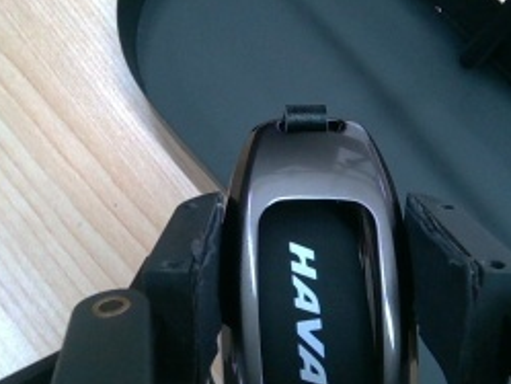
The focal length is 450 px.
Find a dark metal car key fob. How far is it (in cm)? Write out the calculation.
Position in the image: (317, 315)
Opposite edges: (224, 277), (397, 277)
Apparent size = 397 − 224 = 173 px
Physical size ≈ 3.3 cm
Depth = focal length × physical size ÷ apparent size = 450 × 3.3 ÷ 173 = 8.6 cm
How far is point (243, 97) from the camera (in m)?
0.224
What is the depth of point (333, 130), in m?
0.100
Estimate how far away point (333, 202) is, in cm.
8.6
